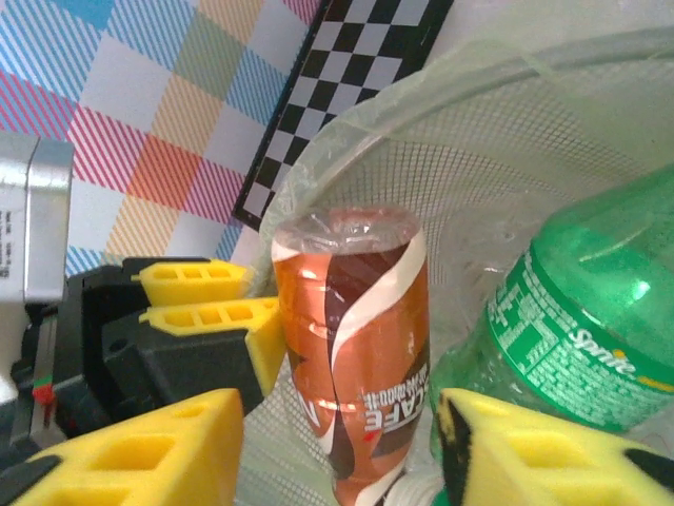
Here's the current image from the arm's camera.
If you reflected this image in a mirror held along its side edge, would the reflection show the brown bottle at pixel 353,348 to the right or left of the green Sprite bottle at pixel 569,327?
right

If a caption for this image read 'the brown bottle at pixel 353,348 is on the right, the green Sprite bottle at pixel 569,327 is on the left', would the caption contain an error?
yes

